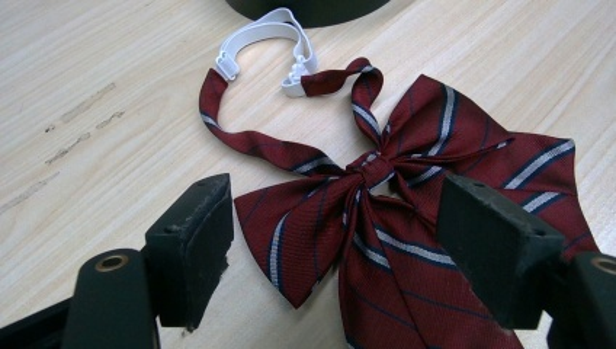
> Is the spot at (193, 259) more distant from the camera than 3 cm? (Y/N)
Y.
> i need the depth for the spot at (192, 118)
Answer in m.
Looks like 0.184 m.
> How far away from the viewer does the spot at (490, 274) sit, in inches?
Roughly 3.0 in from the viewpoint.
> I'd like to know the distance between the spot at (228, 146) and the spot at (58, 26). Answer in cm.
It's about 19.5 cm.
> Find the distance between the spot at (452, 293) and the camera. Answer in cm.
About 12.6 cm from the camera.
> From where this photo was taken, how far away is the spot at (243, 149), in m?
Looks like 0.161 m.
